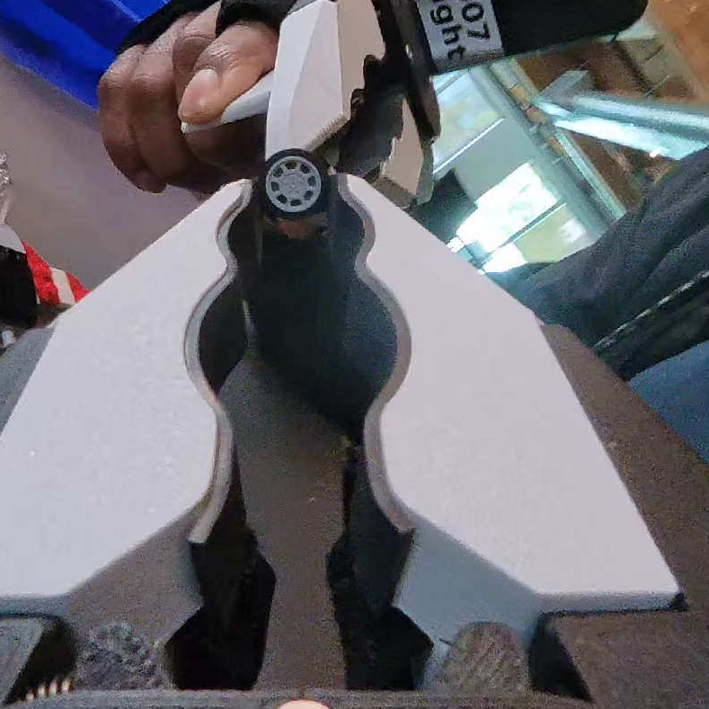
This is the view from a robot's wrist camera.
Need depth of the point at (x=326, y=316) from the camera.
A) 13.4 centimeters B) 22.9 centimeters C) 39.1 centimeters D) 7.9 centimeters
C
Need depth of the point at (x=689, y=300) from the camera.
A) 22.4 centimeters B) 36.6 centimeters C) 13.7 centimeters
B
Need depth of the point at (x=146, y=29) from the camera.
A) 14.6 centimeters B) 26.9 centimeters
B
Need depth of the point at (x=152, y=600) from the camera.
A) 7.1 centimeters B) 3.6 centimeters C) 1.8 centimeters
A
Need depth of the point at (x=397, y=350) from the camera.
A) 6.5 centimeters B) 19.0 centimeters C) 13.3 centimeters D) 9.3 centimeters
D
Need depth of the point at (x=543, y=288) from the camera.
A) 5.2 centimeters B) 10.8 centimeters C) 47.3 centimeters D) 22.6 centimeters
C
